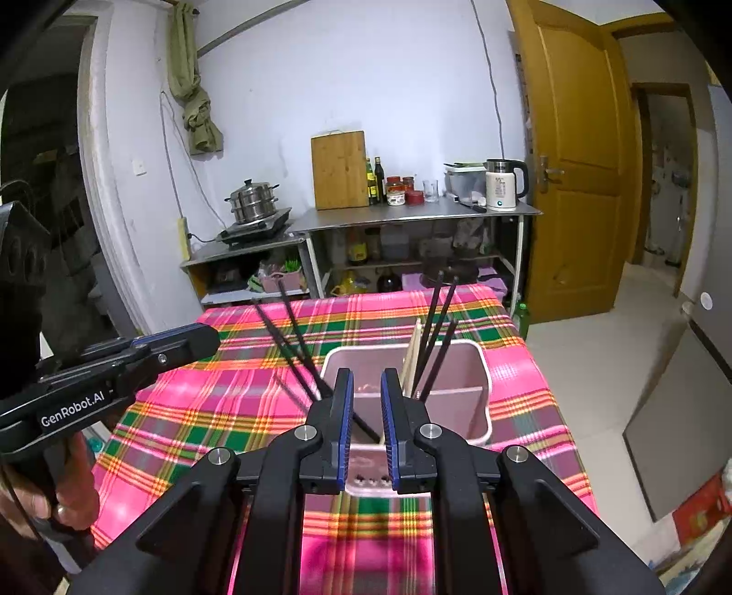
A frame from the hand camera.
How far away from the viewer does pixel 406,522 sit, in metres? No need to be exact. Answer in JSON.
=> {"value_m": 0.2}
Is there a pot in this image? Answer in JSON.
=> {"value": true}
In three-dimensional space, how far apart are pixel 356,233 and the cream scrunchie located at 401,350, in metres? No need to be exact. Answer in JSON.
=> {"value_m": null}
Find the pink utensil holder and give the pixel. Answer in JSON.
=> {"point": [458, 408]}
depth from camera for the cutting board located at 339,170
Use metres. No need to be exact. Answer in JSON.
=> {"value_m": 1.4}
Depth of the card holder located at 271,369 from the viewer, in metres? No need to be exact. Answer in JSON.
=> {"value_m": null}
